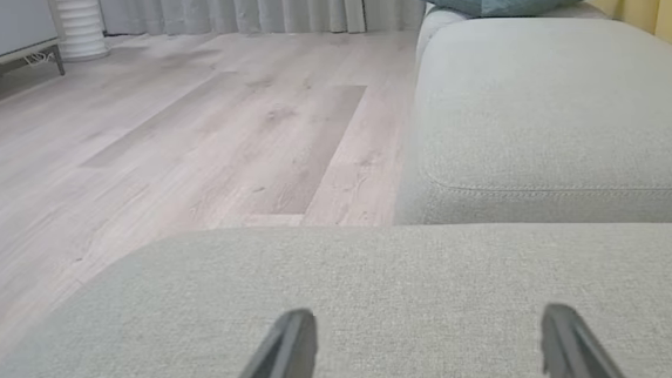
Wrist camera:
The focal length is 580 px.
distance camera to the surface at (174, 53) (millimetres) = 3416
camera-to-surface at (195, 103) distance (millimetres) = 2377
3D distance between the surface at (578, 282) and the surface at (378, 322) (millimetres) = 131
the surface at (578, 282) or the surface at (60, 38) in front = surface at (578, 282)
